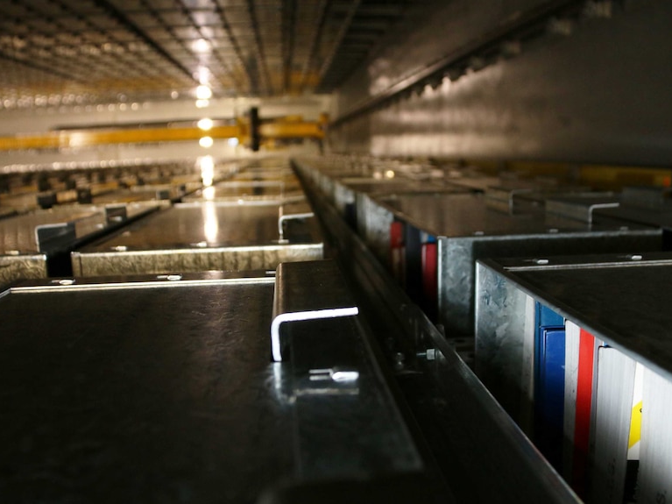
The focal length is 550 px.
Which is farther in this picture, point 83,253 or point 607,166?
point 607,166

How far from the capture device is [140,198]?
3349mm

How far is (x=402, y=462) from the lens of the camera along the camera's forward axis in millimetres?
458

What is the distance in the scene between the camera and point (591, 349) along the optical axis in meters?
0.91

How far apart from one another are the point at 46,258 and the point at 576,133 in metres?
2.71

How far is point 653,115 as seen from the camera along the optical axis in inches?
93.5

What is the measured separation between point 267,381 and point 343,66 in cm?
996

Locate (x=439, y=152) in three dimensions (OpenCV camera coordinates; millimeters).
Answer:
(1050, -1015, 5611)

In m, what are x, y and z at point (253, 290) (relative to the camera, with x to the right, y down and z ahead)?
(-0.15, 0.07, 1.00)

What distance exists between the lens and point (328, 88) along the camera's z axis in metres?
13.4

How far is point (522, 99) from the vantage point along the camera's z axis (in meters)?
3.59

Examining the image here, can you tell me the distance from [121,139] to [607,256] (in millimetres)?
9673

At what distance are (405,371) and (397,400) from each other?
26.5 inches

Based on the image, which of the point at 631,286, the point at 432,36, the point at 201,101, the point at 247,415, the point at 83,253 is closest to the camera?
the point at 247,415

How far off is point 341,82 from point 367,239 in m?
9.99

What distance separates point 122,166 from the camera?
13361mm

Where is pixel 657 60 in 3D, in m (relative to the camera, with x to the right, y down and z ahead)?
(1.36, -0.81, 2.34)

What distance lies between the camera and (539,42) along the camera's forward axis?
3.32 metres

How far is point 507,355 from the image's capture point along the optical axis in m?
1.14

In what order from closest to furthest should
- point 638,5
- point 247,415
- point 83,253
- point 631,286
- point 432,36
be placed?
1. point 247,415
2. point 631,286
3. point 83,253
4. point 638,5
5. point 432,36

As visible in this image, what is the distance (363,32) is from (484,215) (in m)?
6.13

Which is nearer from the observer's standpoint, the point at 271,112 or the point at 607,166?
the point at 607,166

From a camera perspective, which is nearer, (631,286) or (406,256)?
(631,286)
